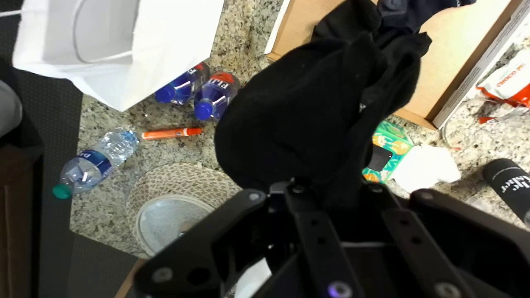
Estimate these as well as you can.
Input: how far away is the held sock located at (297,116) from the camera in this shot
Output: 14.3 centimetres
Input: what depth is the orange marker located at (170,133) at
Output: 62.8 centimetres
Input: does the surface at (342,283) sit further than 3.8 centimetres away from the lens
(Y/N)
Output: Y
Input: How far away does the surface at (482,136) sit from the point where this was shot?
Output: 68.6 centimetres
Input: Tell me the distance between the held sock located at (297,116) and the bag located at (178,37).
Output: 38.6 centimetres
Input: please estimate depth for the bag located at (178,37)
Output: 46.3 centimetres
